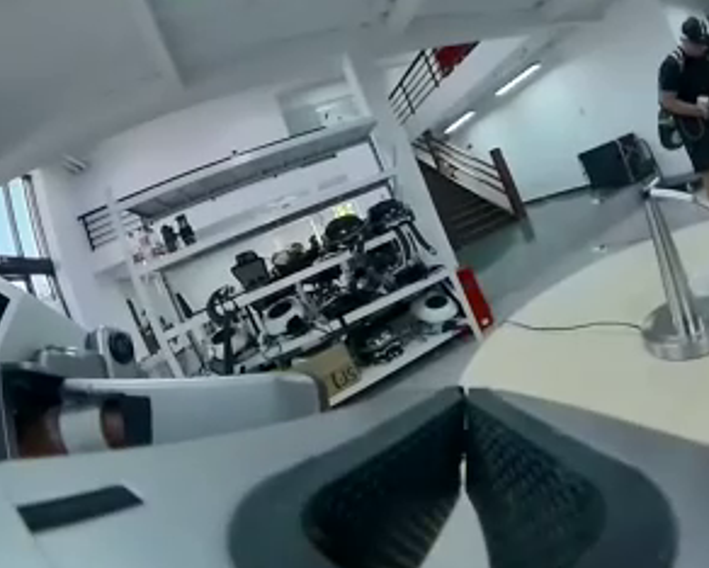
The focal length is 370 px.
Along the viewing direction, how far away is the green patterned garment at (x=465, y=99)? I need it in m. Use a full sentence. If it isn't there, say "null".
null
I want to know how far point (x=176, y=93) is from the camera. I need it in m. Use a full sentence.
The distance between the lens and point (x=176, y=93) is 2.78 m.
